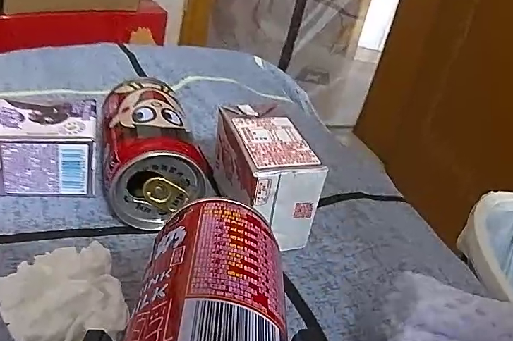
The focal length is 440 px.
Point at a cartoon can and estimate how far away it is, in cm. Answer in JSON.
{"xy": [153, 163], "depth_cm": 20.2}
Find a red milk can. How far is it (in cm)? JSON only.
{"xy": [209, 318], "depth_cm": 11.1}
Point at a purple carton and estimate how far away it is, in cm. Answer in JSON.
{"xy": [33, 156], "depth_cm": 21.0}
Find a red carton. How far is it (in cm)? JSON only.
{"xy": [273, 170], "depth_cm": 19.2}
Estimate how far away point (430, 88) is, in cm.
116.9
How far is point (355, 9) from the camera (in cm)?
127.7
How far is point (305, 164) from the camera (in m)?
0.196
